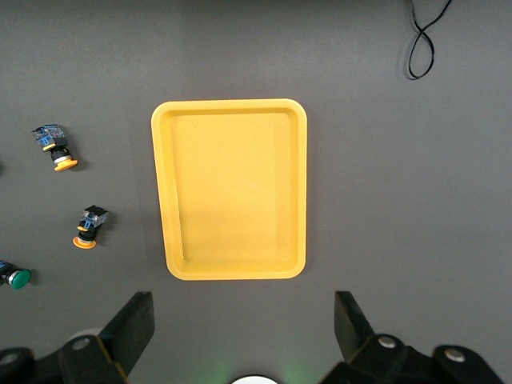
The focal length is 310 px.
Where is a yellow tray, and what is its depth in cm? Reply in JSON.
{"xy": [233, 188], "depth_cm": 58.1}
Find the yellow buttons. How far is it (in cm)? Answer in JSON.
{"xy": [54, 149], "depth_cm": 54.3}
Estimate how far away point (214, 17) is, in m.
0.513
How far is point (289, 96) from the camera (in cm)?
54.1
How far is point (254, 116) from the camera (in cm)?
54.9
